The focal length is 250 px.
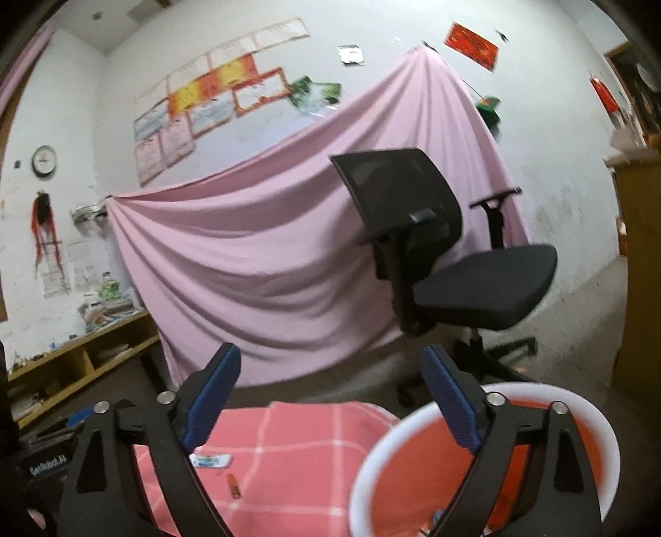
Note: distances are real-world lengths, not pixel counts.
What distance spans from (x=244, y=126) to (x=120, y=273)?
987 mm

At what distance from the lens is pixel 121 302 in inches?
36.86

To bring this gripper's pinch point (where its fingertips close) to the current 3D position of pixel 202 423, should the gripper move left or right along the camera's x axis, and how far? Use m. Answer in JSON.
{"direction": "left", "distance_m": 0.044}

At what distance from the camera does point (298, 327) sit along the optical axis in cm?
101.0

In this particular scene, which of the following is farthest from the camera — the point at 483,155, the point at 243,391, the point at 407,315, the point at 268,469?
the point at 243,391

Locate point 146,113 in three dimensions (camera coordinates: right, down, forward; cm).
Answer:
(-107.7, -95.9, 97.5)

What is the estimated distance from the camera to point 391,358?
1083 mm

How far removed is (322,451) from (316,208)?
88.2 cm

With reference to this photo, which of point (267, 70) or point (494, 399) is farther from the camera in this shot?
point (267, 70)

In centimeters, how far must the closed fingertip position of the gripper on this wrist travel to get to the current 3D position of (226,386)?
5.8

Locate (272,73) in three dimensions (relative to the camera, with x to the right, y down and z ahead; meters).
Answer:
(-0.272, -0.987, 0.930)

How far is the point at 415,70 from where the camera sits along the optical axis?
858 millimetres

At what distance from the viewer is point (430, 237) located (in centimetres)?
85.2

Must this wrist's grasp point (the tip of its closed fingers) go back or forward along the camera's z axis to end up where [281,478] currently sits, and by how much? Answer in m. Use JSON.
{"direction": "forward", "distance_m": 0.075}

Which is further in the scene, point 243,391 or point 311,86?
point 243,391

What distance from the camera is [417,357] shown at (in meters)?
1.08

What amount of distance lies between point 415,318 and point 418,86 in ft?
3.37

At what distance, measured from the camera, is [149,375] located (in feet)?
3.73

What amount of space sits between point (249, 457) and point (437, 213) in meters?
0.90

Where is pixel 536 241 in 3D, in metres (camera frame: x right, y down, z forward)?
(1.067, -0.177, 0.969)

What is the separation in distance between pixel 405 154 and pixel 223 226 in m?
0.80

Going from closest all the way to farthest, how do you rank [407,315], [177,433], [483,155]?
[177,433], [407,315], [483,155]

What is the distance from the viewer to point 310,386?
1102mm

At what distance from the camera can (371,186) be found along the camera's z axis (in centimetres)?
74.6

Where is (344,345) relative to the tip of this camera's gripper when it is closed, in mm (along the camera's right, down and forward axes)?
(66, 251, 887)

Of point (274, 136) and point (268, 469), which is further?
point (274, 136)

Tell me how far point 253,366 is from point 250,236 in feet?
1.82
